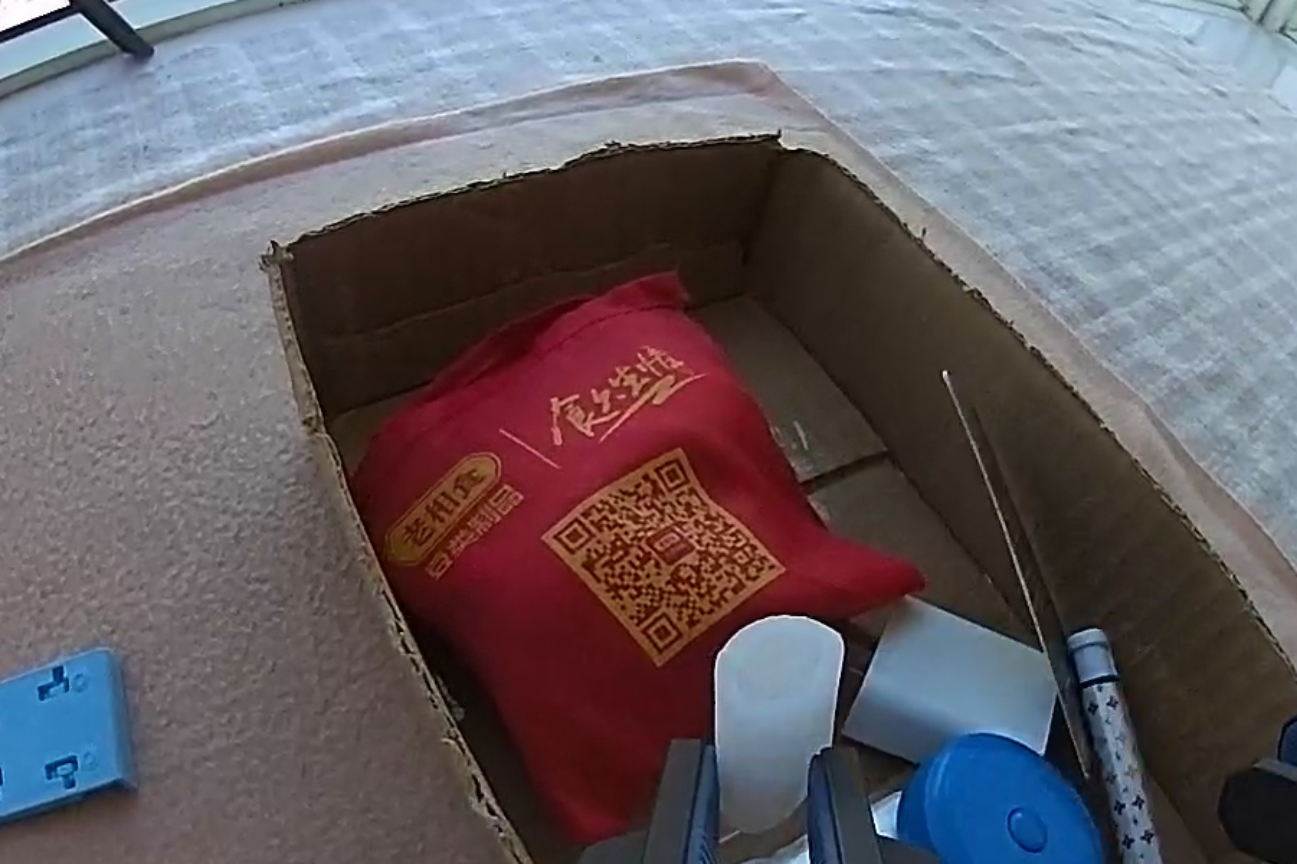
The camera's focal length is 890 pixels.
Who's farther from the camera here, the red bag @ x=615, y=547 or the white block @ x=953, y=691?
The white block

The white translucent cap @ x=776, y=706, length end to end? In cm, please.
About 3.0 cm

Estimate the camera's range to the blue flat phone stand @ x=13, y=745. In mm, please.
About 154 mm

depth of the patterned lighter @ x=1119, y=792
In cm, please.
About 19.8 cm

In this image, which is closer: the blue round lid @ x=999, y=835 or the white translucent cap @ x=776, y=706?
The white translucent cap

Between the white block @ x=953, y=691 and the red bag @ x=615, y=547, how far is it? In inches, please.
About 3.4 in

